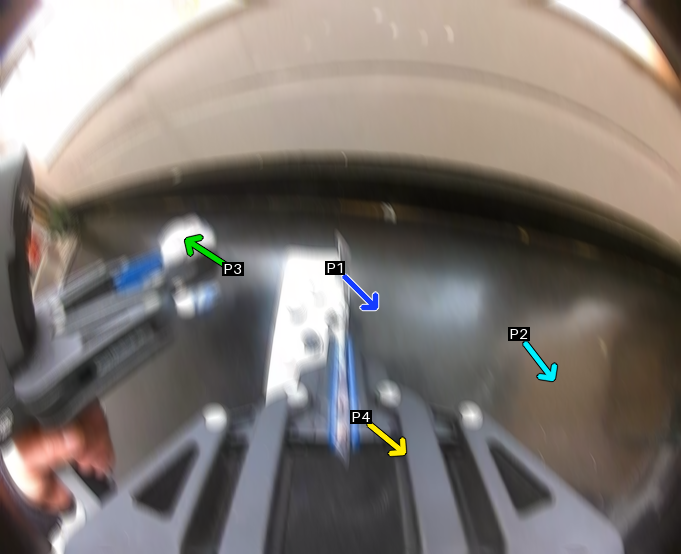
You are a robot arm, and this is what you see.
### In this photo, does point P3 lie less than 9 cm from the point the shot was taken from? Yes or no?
No

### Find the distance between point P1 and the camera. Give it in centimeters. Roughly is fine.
18 cm

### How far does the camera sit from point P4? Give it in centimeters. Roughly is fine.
5 cm

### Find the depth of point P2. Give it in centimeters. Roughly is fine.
13 cm

